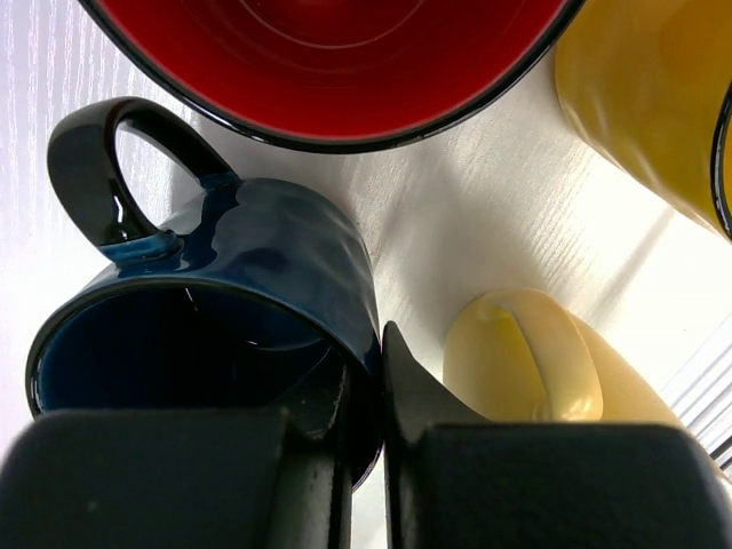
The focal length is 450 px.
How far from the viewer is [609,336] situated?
0.23m

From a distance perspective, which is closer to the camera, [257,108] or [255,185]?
[257,108]

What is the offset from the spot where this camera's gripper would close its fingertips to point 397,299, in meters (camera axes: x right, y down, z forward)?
(0.013, -0.008, 0.057)

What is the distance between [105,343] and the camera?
0.411ft

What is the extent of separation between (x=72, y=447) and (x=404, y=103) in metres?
0.08

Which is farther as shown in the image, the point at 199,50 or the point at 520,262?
the point at 520,262

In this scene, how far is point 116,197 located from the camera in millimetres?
91

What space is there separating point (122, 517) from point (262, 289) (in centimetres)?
6.7

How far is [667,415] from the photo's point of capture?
0.482 feet

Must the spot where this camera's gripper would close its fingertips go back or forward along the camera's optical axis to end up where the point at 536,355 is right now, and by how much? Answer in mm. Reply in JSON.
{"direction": "back", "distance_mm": 32}

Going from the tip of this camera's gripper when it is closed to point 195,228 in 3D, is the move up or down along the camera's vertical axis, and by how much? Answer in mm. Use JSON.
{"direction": "up", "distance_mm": 31}

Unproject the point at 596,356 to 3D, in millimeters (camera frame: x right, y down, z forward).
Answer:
(81, 29, 160)

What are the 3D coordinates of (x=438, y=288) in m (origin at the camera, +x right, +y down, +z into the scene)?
(0.030, 0.006, 0.205)

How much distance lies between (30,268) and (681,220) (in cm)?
27.8

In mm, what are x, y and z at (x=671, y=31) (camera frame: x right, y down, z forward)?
(65, -53, 96)

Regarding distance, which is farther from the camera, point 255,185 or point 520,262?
point 520,262

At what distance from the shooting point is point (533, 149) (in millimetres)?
173

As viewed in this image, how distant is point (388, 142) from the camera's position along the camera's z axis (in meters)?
0.08

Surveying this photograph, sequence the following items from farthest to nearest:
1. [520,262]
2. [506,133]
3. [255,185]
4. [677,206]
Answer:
[520,262] → [506,133] → [255,185] → [677,206]

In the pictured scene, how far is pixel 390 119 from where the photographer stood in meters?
0.08

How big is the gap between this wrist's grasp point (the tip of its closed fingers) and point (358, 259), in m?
0.03

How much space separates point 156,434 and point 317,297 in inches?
2.81

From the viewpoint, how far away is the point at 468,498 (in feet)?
0.10

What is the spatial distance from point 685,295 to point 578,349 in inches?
5.77

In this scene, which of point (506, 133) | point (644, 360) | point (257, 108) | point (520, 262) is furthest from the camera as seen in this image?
point (644, 360)

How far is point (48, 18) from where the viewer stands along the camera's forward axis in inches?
5.44

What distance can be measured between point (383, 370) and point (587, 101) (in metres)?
0.10
